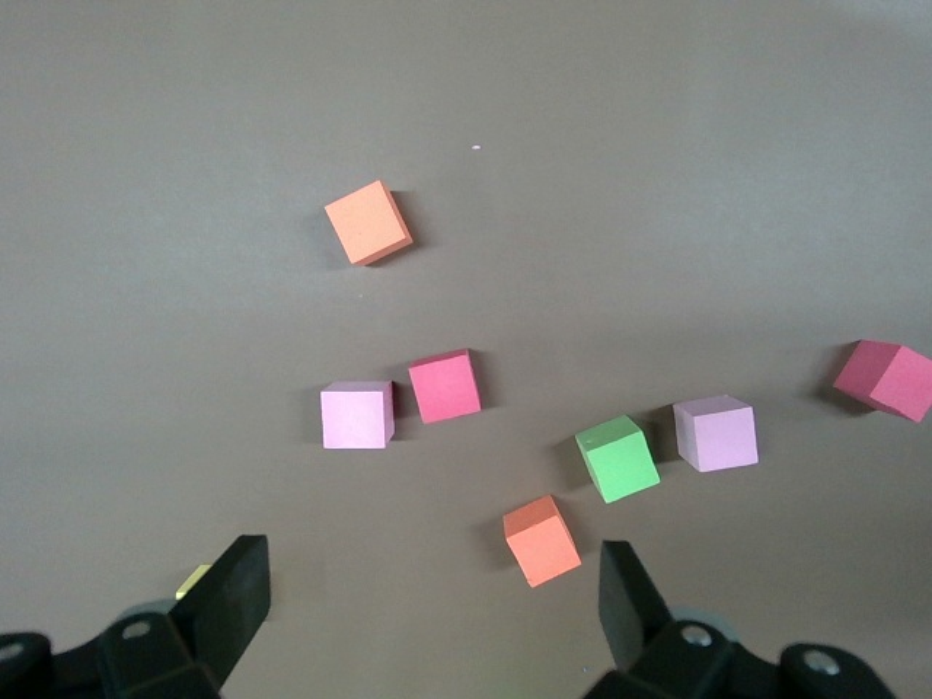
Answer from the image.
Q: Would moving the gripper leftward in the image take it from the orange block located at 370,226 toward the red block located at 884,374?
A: No.
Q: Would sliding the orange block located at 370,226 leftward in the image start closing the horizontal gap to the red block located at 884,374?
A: No.
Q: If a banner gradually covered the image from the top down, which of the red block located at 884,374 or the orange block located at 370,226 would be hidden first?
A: The orange block.
